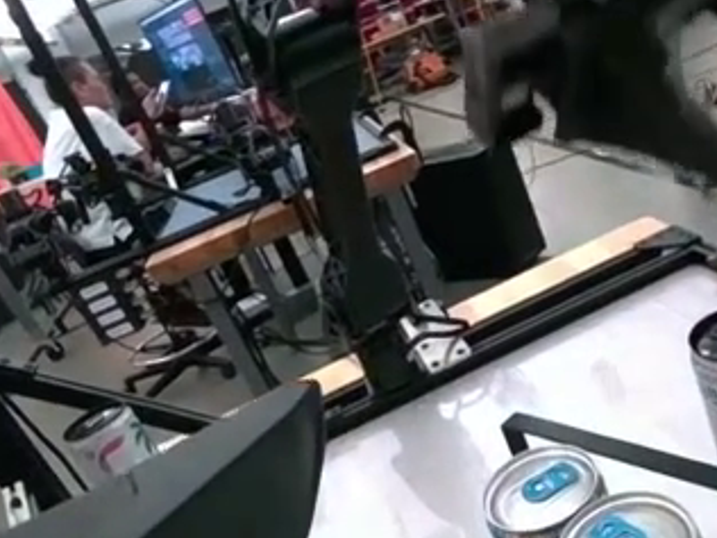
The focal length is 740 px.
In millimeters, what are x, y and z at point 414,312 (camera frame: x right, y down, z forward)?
(61, 46, 798)

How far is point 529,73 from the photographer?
0.265 meters

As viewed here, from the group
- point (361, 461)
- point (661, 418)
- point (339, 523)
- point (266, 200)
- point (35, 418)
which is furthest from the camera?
point (266, 200)

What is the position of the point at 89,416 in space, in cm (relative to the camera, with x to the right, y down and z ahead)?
(-23.0, 12.9, 69.1)

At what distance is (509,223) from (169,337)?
1677mm

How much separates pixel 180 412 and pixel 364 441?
0.182m

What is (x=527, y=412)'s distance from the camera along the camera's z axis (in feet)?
2.212

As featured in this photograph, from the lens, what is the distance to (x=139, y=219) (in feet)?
7.648

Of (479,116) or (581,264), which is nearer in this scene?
(479,116)

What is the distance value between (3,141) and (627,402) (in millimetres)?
4399

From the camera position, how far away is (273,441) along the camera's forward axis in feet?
0.283

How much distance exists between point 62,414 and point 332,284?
0.980 feet

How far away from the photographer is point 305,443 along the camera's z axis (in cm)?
9.5

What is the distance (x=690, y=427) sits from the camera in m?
0.550

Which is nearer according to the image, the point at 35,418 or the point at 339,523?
the point at 339,523

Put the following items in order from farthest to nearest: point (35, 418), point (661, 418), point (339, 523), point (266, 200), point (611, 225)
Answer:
point (611, 225)
point (266, 200)
point (35, 418)
point (339, 523)
point (661, 418)

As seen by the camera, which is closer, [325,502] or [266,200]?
[325,502]

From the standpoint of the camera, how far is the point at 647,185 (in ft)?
10.783

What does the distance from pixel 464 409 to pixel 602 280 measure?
24.0 centimetres

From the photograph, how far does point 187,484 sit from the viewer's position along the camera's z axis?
75 mm

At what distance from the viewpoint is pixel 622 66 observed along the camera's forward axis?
10.08 inches

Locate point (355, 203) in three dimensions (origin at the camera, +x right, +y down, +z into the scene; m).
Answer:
(0.000, -0.059, 0.684)

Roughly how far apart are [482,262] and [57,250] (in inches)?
61.63
